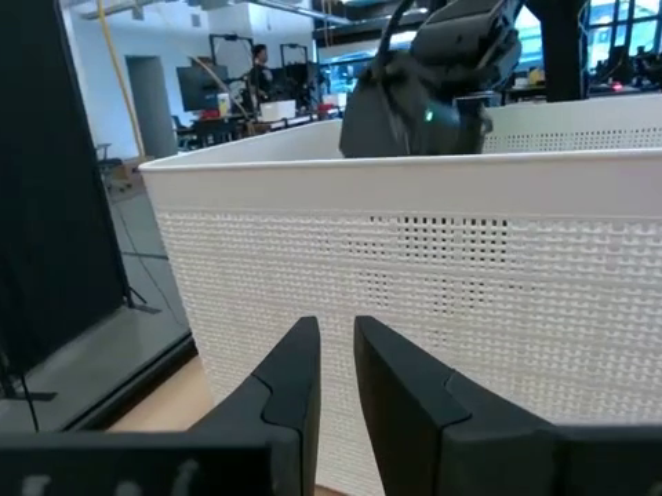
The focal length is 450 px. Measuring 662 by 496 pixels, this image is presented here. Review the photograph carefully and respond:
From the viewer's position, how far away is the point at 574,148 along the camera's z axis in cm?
41.3

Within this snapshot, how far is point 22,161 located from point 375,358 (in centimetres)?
226.3

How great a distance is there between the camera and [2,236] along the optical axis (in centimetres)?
175.1

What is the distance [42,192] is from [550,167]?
2.27 metres

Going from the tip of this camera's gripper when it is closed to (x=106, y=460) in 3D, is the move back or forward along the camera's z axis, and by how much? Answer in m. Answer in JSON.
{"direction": "back", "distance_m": 0.076}

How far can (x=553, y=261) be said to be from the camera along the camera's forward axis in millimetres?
180

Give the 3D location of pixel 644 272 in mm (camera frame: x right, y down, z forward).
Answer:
(112, 9, 170)

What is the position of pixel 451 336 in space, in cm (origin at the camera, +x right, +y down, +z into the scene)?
(5.5, 4.1, 21.1)

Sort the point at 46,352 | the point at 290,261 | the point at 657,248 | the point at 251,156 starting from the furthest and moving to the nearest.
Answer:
1. the point at 46,352
2. the point at 251,156
3. the point at 290,261
4. the point at 657,248

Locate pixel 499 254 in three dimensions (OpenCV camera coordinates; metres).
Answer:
(0.068, 0.003, 0.187)

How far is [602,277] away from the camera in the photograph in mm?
176

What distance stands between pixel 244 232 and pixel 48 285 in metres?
2.17

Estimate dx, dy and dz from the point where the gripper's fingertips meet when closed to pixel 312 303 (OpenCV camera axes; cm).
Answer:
(-1.0, 0.9, 12.4)

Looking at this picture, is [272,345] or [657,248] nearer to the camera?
[657,248]

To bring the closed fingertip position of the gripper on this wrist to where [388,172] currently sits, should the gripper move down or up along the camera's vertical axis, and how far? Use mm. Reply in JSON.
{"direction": "up", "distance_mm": 52}

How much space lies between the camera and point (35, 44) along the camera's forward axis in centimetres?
189.6

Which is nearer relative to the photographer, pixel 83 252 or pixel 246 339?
pixel 246 339

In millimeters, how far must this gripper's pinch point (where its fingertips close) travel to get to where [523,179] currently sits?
104

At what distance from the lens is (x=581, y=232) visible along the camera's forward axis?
172mm

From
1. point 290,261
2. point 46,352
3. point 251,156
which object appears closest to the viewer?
point 290,261

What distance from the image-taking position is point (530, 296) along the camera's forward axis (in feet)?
0.62

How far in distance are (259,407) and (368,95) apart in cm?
27.3

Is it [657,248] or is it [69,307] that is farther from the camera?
[69,307]

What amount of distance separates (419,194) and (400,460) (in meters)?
0.13

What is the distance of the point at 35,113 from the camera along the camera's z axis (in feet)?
6.25

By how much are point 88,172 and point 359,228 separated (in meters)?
2.41

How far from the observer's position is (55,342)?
1.99 metres
